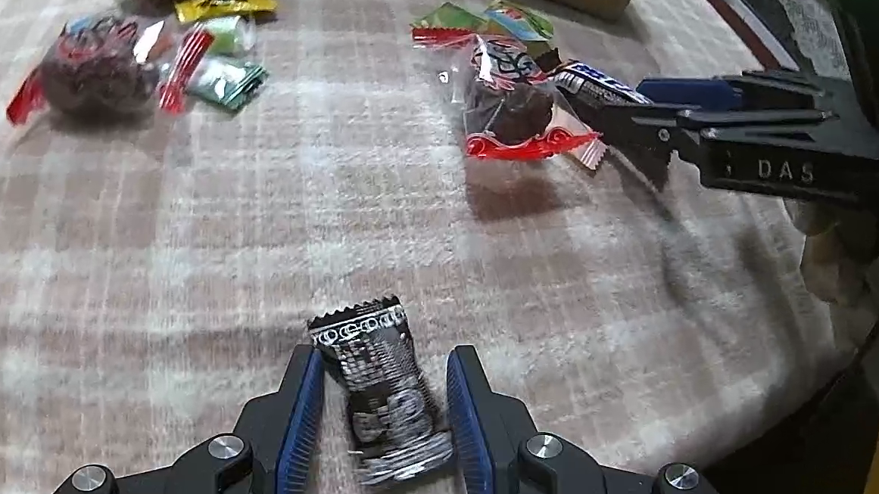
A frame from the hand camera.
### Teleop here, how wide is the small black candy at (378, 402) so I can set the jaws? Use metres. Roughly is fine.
0.02 m

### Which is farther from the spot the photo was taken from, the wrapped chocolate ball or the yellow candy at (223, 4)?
the yellow candy

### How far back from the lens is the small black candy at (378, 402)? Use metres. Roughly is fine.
0.11 m

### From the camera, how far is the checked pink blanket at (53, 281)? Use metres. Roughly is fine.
0.12 m

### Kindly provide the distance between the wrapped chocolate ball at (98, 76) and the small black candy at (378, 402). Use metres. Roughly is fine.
0.14 m

